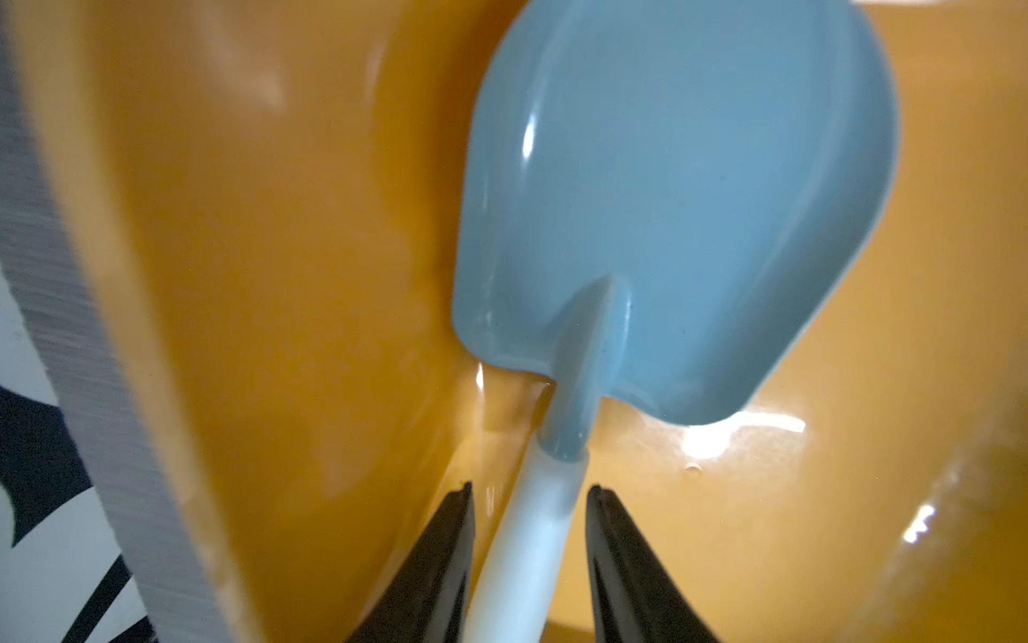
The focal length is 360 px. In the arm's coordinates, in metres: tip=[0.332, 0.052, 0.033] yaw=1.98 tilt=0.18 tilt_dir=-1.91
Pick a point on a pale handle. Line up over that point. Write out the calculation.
Pale handle: at (515, 588)
Where the gripper would land: (527, 484)
Offset right in the picture: about -0.002 m
Offset up in the picture: about -0.021 m
Picture right, in the arm's axes = (cos(yaw), sin(yaw)) = (cos(1.98), sin(1.98)) = (-0.398, 0.917)
Picture up, in the arm's axes = (-sin(yaw), cos(yaw)) = (-0.917, -0.398)
Move = offset right * picture right + offset up * picture up = -0.002 * (-0.398, 0.917) + (-0.021) * (-0.917, -0.398) = (0.020, 0.007) m
Goal = tip + move = (0.332, 0.052) + (0.020, 0.007) = (0.352, 0.059) m
Distance to move = sqrt(0.020^2 + 0.007^2) = 0.021 m
Already lined up (within 0.02 m)? 0.021 >= 0.02, so no
